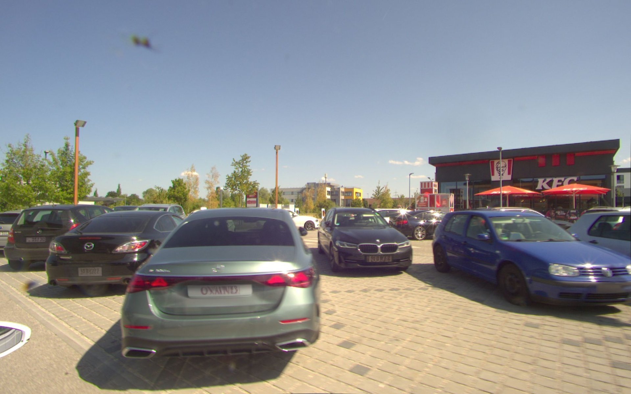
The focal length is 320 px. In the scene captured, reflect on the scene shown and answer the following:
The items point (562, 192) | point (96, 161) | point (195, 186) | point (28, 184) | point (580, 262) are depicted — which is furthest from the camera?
point (195, 186)

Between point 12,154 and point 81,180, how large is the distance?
124 inches

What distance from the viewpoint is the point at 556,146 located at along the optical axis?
1085 inches

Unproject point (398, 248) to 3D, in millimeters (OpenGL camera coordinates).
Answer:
(1807, -957, -7094)

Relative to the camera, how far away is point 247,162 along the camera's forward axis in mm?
29155

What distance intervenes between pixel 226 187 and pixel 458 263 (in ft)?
80.4

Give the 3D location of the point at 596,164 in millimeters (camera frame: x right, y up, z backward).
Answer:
(23508, 3104, -27058)

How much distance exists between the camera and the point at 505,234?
6.80 m

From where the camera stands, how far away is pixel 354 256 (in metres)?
6.98

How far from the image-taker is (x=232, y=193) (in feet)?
91.4

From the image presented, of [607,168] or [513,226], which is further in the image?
[607,168]

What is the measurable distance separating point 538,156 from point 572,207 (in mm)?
4997

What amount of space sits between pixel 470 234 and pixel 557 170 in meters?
28.8

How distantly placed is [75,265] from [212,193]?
182 feet

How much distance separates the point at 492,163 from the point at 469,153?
88.9 inches

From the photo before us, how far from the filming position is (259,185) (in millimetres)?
28732

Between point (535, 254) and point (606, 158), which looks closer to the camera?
point (535, 254)

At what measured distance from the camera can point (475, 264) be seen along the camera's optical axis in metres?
6.10

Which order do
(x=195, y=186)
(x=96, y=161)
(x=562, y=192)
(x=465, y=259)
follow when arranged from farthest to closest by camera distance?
(x=195, y=186)
(x=562, y=192)
(x=96, y=161)
(x=465, y=259)

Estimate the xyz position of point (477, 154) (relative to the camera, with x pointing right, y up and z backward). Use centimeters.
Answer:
(1565, 454, -3137)

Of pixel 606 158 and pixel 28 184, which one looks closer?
pixel 28 184

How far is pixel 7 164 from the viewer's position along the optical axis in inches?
642

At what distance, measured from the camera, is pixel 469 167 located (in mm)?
33124
